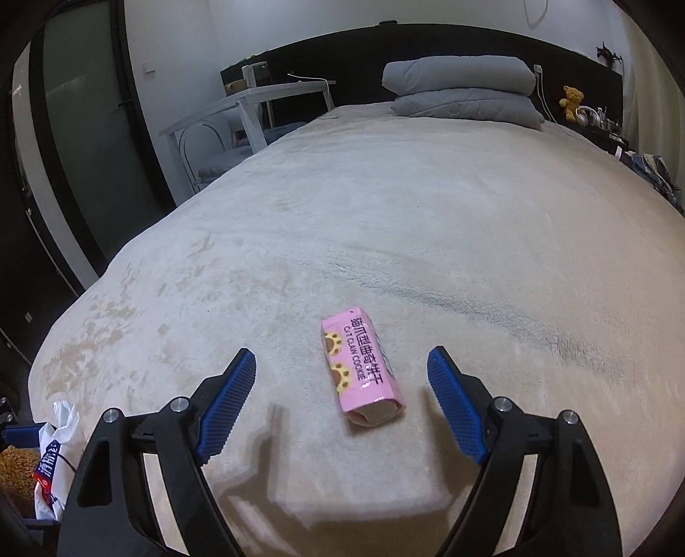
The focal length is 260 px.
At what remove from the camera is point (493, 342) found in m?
0.14

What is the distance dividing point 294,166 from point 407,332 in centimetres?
43.6

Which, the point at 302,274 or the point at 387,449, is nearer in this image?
the point at 387,449

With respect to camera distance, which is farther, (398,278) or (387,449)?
(398,278)

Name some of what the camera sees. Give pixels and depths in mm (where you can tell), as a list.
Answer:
- bed [428,214]: 260 mm
- cookie box [362,373]: 117 mm
- wet-wipe packet [56,467]

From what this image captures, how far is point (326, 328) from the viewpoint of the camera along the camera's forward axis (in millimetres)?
147

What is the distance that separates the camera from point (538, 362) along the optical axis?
0.13 meters

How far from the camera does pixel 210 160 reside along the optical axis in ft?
4.11

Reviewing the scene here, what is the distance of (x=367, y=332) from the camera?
0.14 meters

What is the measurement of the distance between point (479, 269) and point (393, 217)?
0.367ft

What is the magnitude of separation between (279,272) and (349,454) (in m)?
0.16

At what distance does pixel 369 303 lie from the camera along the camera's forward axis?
18.8cm

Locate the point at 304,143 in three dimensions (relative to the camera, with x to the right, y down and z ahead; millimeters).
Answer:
(-99, -405, 672)

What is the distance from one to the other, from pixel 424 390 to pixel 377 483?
0.06 meters

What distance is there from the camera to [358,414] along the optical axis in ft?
0.36

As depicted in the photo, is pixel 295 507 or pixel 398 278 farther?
pixel 398 278

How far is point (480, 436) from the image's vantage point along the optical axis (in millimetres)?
63

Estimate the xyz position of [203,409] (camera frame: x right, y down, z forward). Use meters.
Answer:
(-0.046, 0.042, 0.073)
